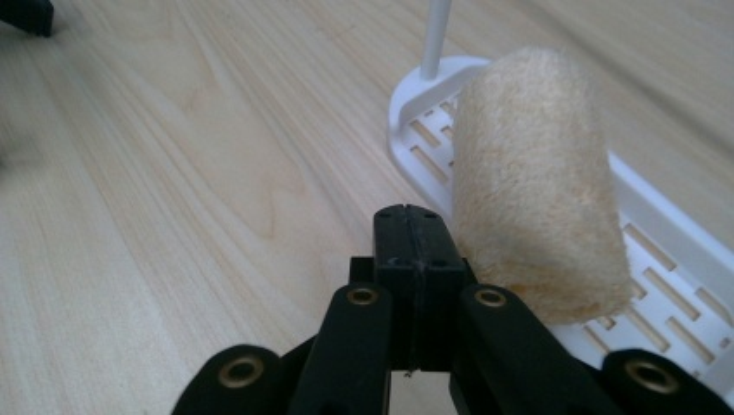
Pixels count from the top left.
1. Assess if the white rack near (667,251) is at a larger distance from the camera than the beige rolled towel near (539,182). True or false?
true
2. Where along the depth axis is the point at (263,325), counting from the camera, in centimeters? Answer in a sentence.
The point at (263,325) has a depth from the camera of 13.6 cm.
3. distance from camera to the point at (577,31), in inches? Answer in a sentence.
The z-distance from the camera to the point at (577,31) is 7.9 in.
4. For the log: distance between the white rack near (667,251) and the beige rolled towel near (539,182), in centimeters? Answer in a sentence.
The 3D distance between the white rack near (667,251) and the beige rolled towel near (539,182) comes to 7.9 cm.
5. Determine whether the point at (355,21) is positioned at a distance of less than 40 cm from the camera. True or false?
true
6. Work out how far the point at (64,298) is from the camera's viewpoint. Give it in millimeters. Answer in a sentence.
Relative to the camera, the point at (64,298) sits at a depth of 141 mm.
